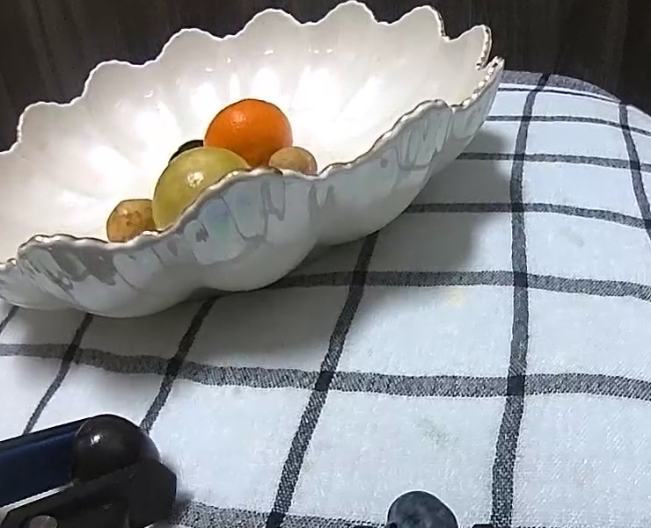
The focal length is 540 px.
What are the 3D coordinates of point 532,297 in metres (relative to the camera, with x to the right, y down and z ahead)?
(0.074, 0.010, 0.184)

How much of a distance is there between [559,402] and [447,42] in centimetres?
21.1

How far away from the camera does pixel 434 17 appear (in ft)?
0.96

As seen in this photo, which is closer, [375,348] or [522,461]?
[522,461]

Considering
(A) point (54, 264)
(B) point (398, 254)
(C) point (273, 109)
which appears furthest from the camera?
(C) point (273, 109)

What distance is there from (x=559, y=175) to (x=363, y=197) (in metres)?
0.13

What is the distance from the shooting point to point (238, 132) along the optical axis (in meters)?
0.26

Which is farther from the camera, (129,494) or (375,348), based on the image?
(375,348)

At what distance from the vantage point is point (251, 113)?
10.13 inches

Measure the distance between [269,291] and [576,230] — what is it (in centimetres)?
12.9

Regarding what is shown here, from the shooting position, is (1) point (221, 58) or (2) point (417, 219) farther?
(1) point (221, 58)

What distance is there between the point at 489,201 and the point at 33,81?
2.567 feet

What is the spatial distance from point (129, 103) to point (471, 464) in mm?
327

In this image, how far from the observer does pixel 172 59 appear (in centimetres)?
36.3

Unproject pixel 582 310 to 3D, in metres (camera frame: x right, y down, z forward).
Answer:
(0.089, 0.014, 0.173)

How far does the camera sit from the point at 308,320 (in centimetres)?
19.8

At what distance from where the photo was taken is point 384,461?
0.466 feet

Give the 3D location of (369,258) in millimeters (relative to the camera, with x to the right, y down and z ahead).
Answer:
(18, -2, 221)

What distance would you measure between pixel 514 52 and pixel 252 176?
54.6cm

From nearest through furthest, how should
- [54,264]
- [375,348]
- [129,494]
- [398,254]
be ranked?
[129,494] → [54,264] → [375,348] → [398,254]

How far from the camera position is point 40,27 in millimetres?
676

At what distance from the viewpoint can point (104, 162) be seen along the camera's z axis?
33.1 centimetres

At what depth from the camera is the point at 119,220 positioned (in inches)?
9.41
